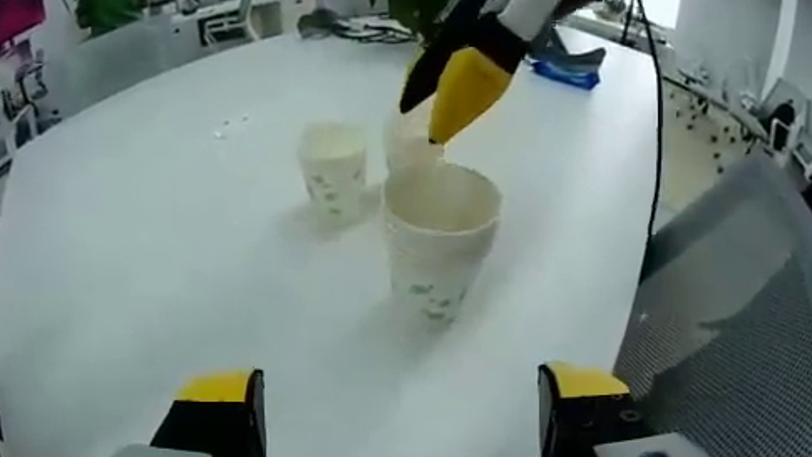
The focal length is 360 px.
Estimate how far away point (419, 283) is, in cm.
23.2
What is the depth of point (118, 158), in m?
0.457
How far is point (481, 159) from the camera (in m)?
0.453
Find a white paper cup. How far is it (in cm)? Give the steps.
Pixel: (330, 148)
Edge pixels: (332, 123), (332, 218)
Span in pixels = 218 - 123 = 95 px
Physical span ≈ 9.5 cm
Distance = focal length × physical span / span in pixels = 360 × 9.5 / 95 = 36.0 cm
